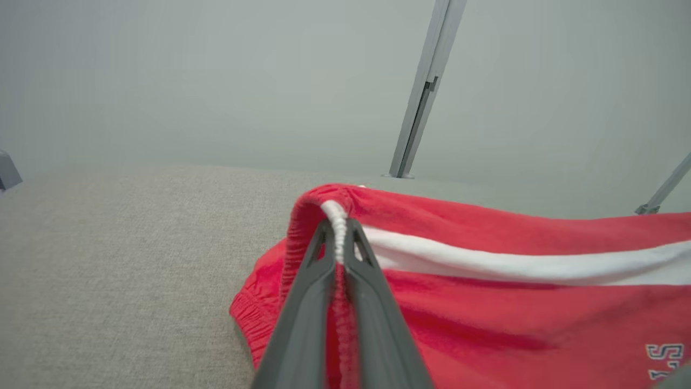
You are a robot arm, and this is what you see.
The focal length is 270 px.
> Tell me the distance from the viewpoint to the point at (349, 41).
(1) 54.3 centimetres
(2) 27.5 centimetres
1
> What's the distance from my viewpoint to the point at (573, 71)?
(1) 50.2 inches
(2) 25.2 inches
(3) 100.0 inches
2
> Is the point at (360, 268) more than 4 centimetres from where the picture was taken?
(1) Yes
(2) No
1
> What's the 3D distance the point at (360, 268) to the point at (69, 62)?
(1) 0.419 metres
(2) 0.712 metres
2
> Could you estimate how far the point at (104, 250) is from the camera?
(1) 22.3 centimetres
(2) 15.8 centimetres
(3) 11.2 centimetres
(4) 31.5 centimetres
1
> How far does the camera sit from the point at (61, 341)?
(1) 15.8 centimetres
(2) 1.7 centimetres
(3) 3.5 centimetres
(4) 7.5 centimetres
1
